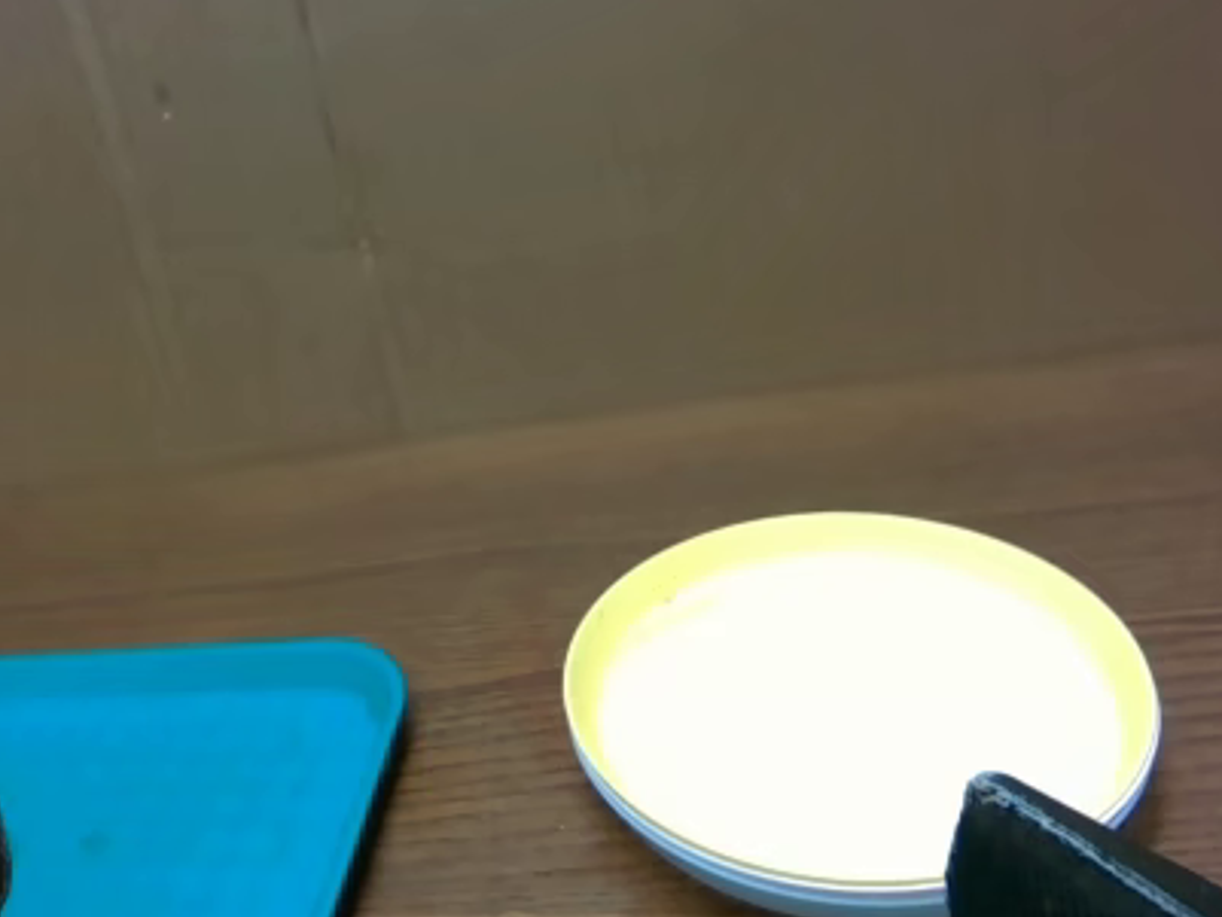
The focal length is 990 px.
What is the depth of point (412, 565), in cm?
50.2
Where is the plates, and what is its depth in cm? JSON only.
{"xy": [863, 708], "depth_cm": 34.5}
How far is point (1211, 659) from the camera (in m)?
0.337
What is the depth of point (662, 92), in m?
0.538
